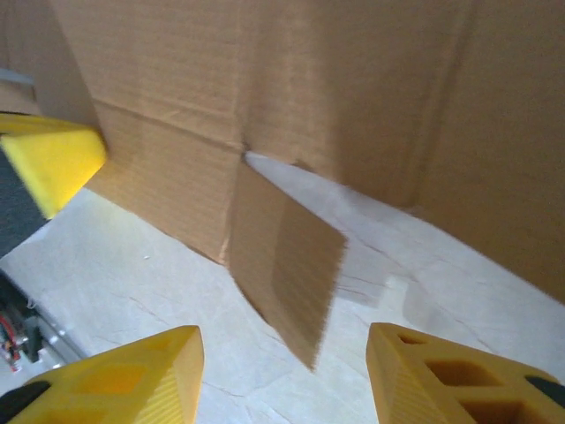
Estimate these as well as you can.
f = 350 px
Operator: I need to know which is nearer the camera, point (x=397, y=24) or point (x=32, y=45).
Robot: point (x=397, y=24)
Operator: How far do you reckon point (x=559, y=319) is from point (x=397, y=24)?
Robot: approx. 7.5 centimetres
Operator: please estimate depth for point (x=559, y=319)
Robot: approx. 7.7 centimetres
Operator: Next, the distance between point (x=283, y=341) and point (x=32, y=45).
Robot: approx. 18.5 centimetres
Operator: Quick one: point (x=297, y=283) nearer the lens than point (x=524, y=236)?
Robot: no
